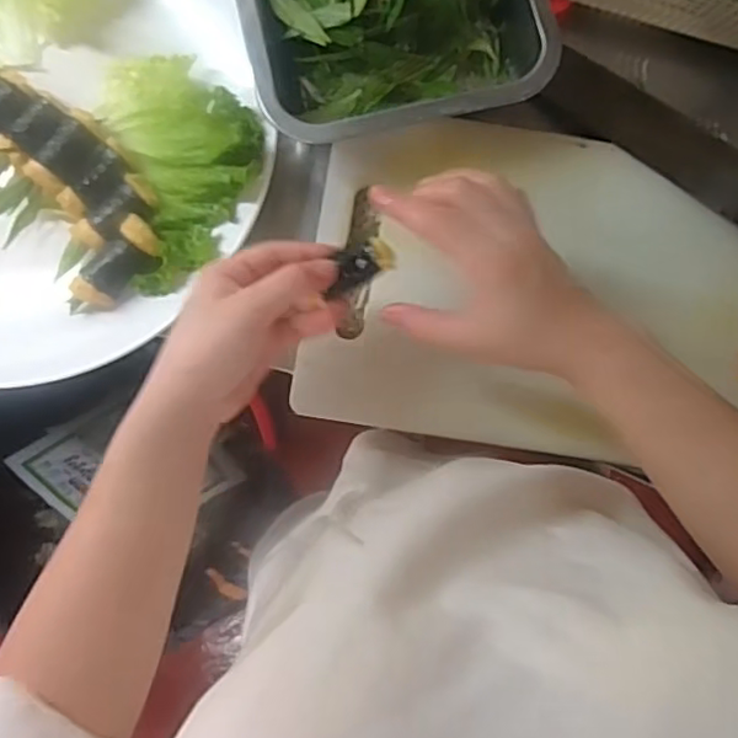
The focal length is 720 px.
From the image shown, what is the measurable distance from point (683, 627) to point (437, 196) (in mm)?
234

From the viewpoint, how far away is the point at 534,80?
1.416ft

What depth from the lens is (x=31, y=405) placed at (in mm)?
974

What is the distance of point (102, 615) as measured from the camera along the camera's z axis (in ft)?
1.162

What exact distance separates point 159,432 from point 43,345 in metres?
0.153

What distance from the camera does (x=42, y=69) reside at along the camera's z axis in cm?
49.6

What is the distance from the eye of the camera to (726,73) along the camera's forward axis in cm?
51.0

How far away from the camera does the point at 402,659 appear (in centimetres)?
24.6

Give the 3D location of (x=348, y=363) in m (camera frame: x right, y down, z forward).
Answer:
(-0.013, -0.006, 0.482)

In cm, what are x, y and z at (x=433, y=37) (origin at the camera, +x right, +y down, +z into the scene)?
(4.4, -23.0, 48.3)

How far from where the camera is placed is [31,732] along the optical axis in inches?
11.68

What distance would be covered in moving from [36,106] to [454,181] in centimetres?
28.8

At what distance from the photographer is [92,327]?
1.558ft

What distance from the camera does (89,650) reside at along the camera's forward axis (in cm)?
34.9

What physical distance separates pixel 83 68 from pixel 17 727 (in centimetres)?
41.6

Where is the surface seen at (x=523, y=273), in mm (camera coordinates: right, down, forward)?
(80, -51, 370)

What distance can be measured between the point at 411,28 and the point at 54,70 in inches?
9.85

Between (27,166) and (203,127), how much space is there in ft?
0.380
